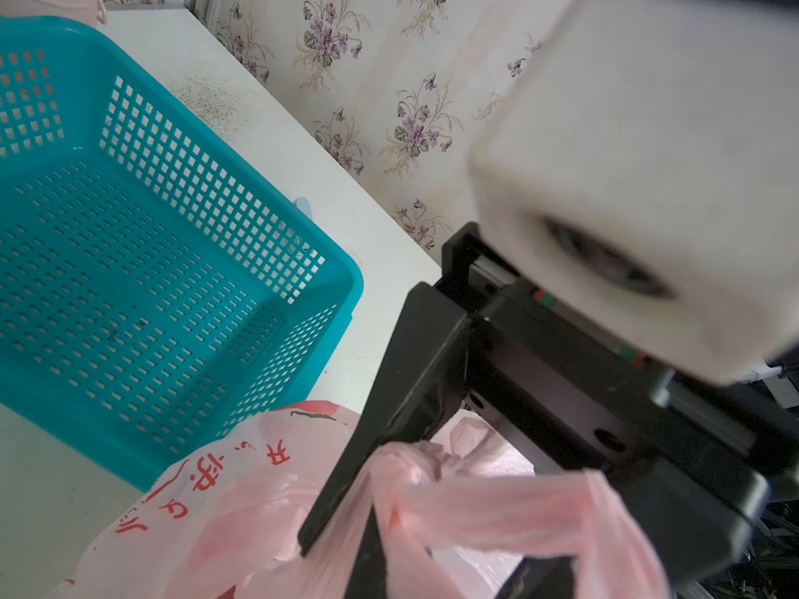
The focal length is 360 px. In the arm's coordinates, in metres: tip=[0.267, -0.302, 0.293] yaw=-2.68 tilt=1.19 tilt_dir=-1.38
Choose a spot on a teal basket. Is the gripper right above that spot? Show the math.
Teal basket: at (113, 279)
Where the gripper would land: (197, 570)
Error right in the image ≈ -0.140 m
Error up in the image ≈ 0.211 m
Image right, in the arm's axes = (cos(yaw), sin(yaw)) = (cos(-2.68), sin(-2.68)) = (-0.895, -0.445)
Image up, in the arm's axes = (-sin(yaw), cos(yaw)) = (0.445, -0.895)
Move = error right * image right + error up * image up = -0.140 * (-0.895, -0.445) + 0.211 * (0.445, -0.895) = (0.219, -0.127) m
Goal = tip + move = (0.267, -0.302) + (0.219, -0.127) = (0.486, -0.429) m
Length of the move = sqrt(0.219^2 + (-0.127)^2) = 0.253 m
Lined up (within 0.02 m)? 0.253 >= 0.02, so no
